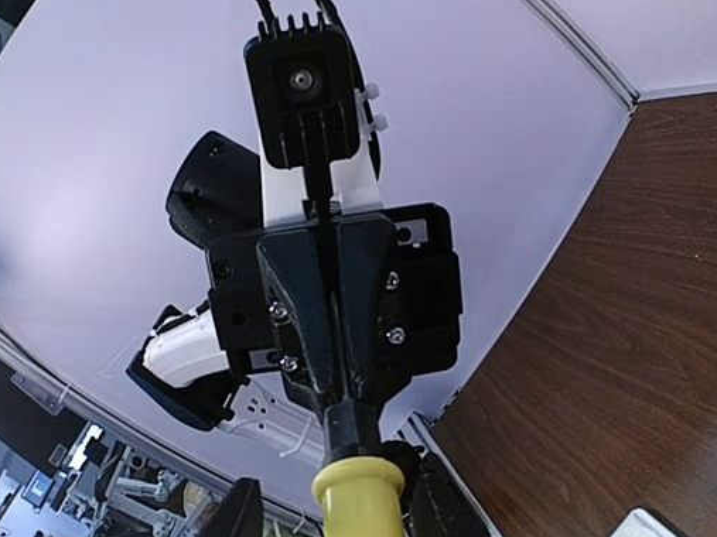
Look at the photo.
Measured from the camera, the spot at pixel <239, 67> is 65.3 cm away.
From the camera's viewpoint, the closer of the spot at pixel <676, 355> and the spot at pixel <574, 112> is the spot at pixel <676, 355>.
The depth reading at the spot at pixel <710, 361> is 40.6 cm.
